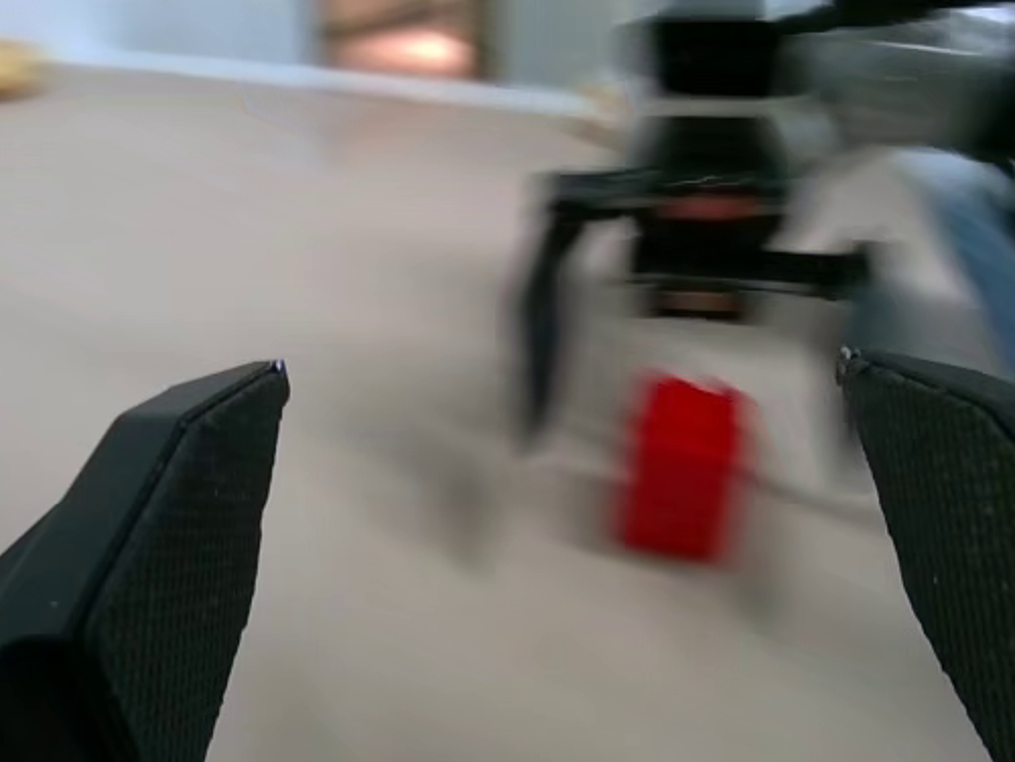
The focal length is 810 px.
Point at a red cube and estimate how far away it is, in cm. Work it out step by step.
Location: (683, 466)
Edges: (670, 558), (702, 388)
Size in the image = √((702 - 670)² + (558 - 388)²) = 173 px
Real size ≈ 4.8 cm
Depth = focal length × real size / size in the image = 810 × 4.8 / 173 = 22.5 cm
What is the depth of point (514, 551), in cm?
22.4
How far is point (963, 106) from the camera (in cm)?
25.6
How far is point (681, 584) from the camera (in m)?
0.215
